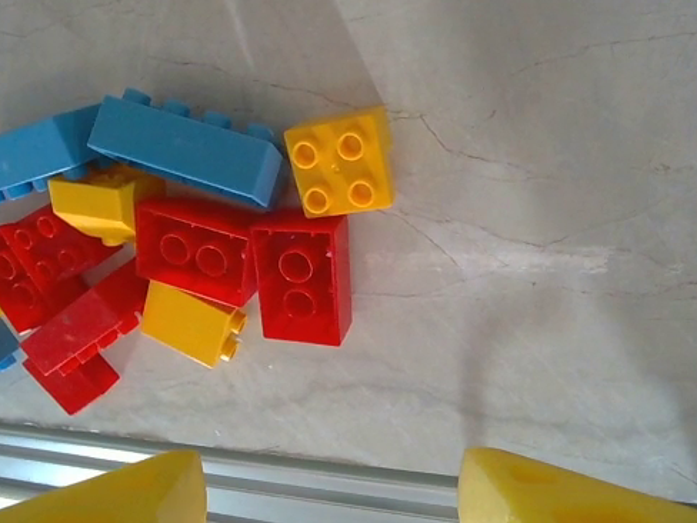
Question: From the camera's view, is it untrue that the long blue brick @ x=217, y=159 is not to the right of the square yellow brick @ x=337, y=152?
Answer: no

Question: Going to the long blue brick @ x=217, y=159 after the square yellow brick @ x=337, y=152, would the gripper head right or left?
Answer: left

